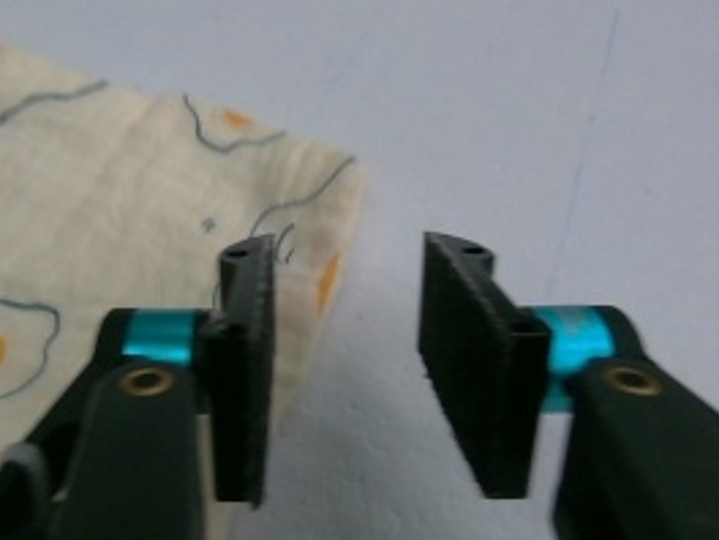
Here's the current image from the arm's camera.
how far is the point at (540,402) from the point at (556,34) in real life 0.160 m.
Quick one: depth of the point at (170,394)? 0.063 m.
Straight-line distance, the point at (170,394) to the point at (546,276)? 0.107 m.
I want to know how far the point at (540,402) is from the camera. 0.076 m.
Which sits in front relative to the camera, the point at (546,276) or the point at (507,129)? The point at (546,276).
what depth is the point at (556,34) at 0.199 m.
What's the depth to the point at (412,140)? 0.165 m.
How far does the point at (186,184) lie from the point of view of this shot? 0.145 m.
